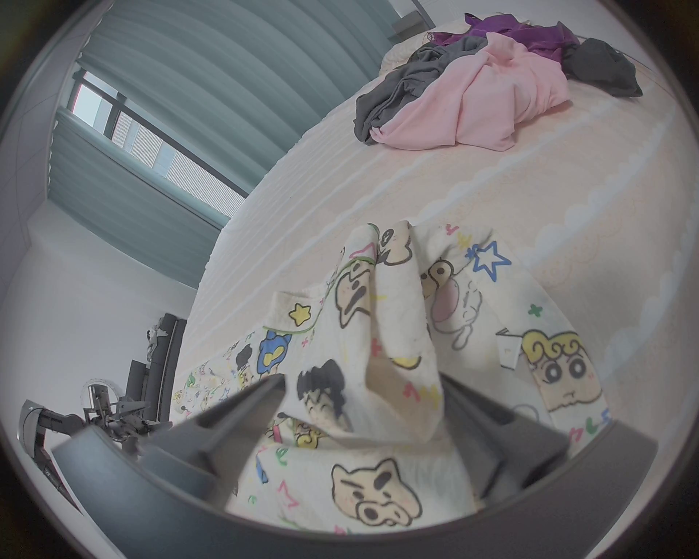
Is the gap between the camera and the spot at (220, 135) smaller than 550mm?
no
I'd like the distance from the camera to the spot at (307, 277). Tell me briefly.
The camera depth at the spot at (307, 277) is 216mm.
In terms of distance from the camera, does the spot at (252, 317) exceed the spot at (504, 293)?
yes
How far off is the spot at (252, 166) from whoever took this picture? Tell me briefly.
The spot at (252, 166) sits 1281mm from the camera.
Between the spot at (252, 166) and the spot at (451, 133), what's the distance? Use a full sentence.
The 3D distance between the spot at (252, 166) and the spot at (451, 133) comes to 1629mm.
